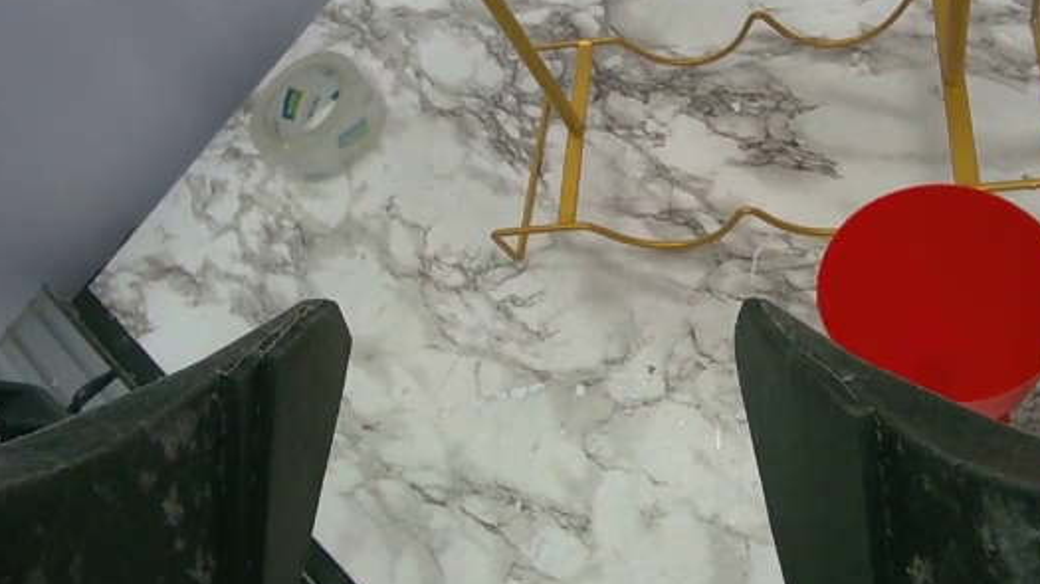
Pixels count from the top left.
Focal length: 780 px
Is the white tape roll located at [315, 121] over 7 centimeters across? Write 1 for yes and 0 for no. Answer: 1
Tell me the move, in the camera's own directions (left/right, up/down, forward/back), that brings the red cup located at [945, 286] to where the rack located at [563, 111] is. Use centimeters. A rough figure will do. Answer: 16 centimeters to the left, 10 centimeters up and 18 centimeters forward
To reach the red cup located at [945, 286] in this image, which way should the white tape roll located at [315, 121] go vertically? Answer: down
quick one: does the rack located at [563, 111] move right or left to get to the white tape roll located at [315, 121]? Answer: left
